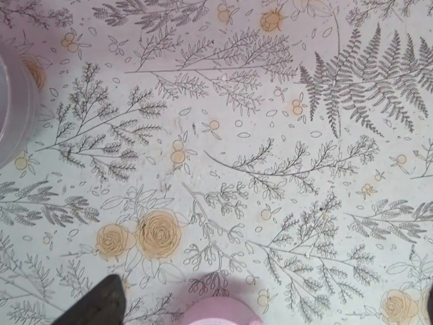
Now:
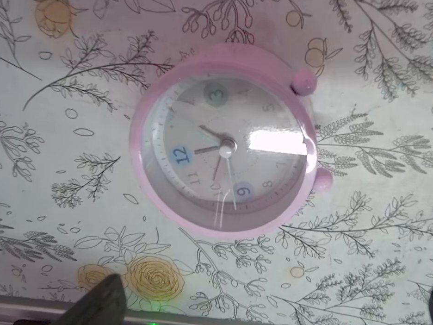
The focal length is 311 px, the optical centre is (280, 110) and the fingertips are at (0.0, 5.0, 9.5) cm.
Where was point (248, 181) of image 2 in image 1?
out of view
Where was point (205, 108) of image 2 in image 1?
out of view
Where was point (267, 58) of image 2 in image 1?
[236, 305]
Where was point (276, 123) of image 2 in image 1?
out of view
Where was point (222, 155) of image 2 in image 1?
out of view
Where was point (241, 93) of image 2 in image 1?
out of view
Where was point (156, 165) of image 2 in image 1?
out of view
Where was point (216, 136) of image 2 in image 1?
out of view
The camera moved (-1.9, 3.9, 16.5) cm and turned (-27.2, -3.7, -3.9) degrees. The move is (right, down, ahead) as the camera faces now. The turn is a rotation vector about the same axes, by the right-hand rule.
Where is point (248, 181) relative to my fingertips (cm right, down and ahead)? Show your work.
Same point in image 1: out of view, so can't triangulate
Depth ≈ 15.3 cm
Right of the camera ≈ -1.6 cm
Down from the camera ≈ 3.3 cm
Offset = (right, down, depth) − fingertips = (-1.6, 3.3, 15.3) − (0.0, 5.0, 9.5) = (-1.6, -1.7, 5.8) cm
Between the fingers? no
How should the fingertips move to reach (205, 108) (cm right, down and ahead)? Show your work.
Same point in image 1: out of view, so can't triangulate
Depth ≈ 14.3 cm
Right of the camera = (x − centre x) × depth ÷ focal length = (205 − 280) × 14.3 ÷ 311 = -3.4 cm
Down from the camera = (y − centre y) × depth ÷ focal length = (108 − 110) × 14.3 ÷ 311 = -0.1 cm
Offset = (right, down, depth) − fingertips = (-3.4, -0.1, 14.3) − (0.0, 5.0, 9.5) = (-3.4, -5.1, 4.8) cm
Between the fingers? no
